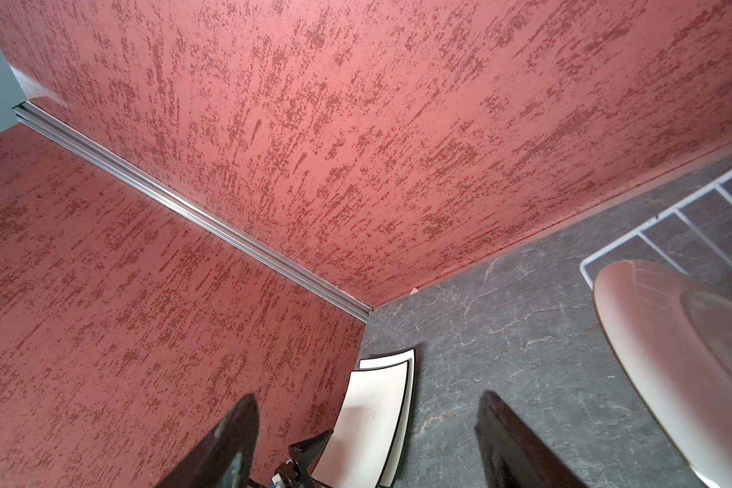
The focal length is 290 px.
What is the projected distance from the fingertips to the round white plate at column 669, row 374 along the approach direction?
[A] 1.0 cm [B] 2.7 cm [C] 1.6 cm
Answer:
[B]
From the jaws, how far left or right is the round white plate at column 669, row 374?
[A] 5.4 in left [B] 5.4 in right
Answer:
[B]
